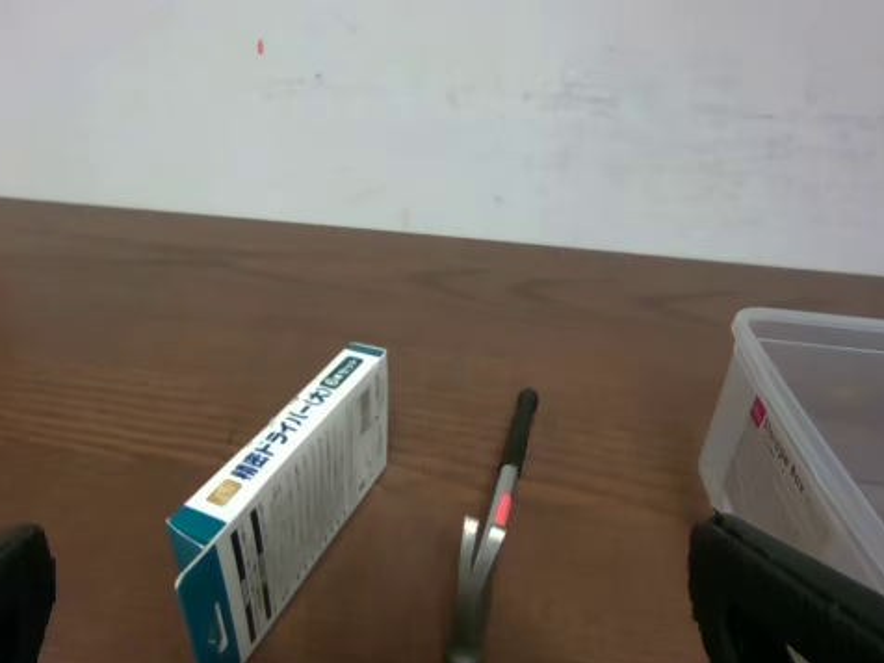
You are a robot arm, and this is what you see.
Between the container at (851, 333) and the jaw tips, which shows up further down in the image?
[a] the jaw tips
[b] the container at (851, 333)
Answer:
[a] the jaw tips
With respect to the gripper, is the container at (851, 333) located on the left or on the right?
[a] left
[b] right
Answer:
[b] right
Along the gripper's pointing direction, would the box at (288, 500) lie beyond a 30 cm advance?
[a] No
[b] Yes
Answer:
[a] No
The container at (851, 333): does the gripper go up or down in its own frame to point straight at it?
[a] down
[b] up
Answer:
[a] down
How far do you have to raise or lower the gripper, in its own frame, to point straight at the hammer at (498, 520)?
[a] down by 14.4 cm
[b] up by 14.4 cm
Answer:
[a] down by 14.4 cm
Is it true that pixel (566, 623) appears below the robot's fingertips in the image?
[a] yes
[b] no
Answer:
[a] yes
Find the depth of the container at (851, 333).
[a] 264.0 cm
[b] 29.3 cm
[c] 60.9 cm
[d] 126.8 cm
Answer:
[b] 29.3 cm
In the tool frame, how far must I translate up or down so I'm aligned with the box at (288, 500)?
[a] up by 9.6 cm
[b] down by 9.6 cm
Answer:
[b] down by 9.6 cm
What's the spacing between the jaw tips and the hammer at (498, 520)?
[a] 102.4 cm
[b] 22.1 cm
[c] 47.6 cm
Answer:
[b] 22.1 cm
